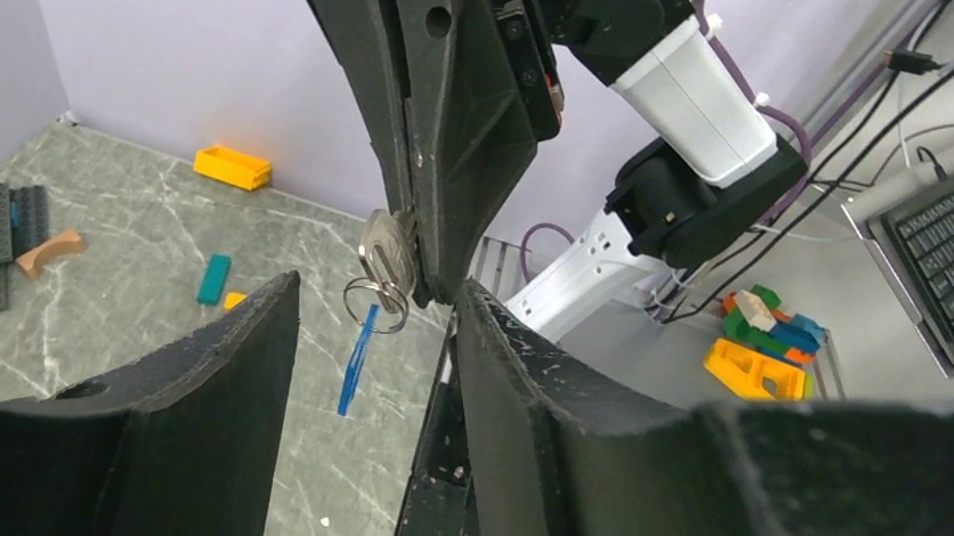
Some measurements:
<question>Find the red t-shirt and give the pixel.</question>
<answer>red t-shirt not visible</answer>
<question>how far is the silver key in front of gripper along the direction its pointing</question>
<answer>0.7 cm</answer>
